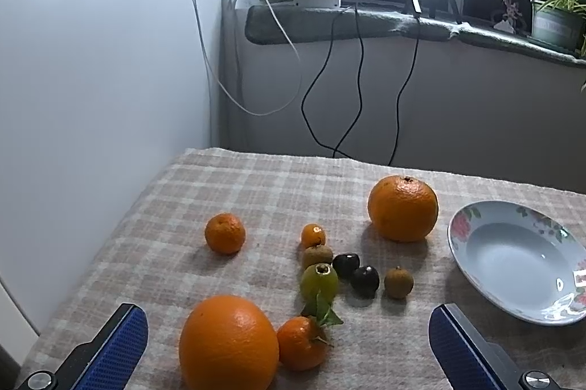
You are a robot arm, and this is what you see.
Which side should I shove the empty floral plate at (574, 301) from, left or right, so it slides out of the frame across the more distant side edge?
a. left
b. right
b.
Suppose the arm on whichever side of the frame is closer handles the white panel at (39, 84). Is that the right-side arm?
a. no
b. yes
a.
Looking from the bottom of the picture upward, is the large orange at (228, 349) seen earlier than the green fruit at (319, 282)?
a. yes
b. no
a.
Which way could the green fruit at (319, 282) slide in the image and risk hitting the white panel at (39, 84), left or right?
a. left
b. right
a.
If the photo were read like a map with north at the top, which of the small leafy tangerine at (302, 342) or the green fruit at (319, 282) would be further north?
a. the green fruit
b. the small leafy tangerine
a.
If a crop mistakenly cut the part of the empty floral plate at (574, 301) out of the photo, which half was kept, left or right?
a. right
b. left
b.
